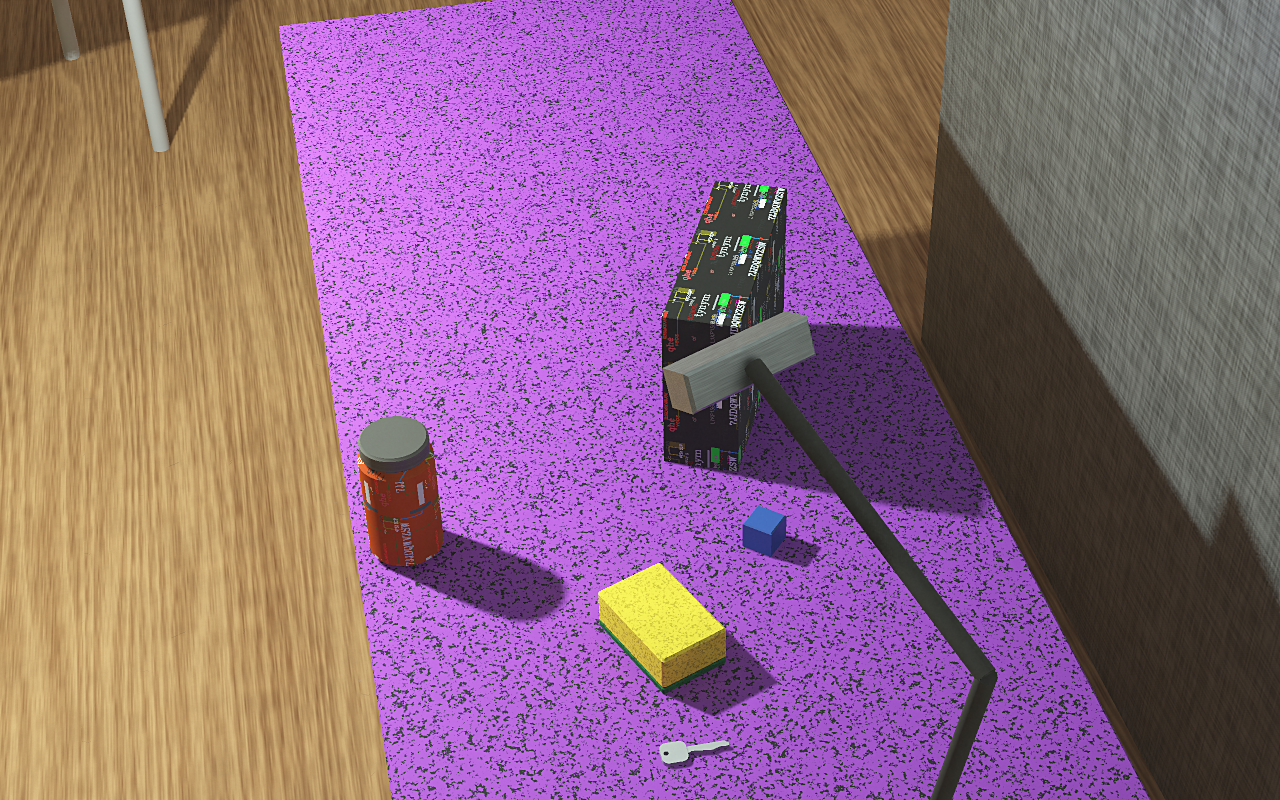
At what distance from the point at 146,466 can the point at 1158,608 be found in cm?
133.9

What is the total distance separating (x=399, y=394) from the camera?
1.794 metres

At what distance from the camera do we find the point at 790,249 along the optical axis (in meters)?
1.956

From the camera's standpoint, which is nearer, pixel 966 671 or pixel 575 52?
pixel 966 671

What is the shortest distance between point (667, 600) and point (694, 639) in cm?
4.6

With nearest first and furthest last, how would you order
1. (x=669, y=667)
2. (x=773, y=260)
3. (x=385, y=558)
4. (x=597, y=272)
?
1. (x=669, y=667)
2. (x=385, y=558)
3. (x=773, y=260)
4. (x=597, y=272)

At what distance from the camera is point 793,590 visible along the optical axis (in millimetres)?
1589

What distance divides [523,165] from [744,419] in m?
0.514

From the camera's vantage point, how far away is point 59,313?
9.681 feet

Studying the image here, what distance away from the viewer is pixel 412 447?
5.102ft

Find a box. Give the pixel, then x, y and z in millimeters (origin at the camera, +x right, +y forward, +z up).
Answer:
(721,306), at (66, 1624, 76)

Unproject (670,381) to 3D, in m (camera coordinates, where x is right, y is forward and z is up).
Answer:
(0.017, 1.136, 0.011)

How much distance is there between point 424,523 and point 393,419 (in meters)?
0.087

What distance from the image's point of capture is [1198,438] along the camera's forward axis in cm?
197.5

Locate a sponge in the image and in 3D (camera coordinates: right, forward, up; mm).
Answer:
[662, 627], at (17, 1510, -172)

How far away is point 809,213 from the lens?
200.4 centimetres

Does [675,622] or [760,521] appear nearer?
[675,622]

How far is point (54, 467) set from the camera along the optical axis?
2680mm

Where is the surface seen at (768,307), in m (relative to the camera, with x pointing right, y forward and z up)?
(0.112, 1.745, 0.081)
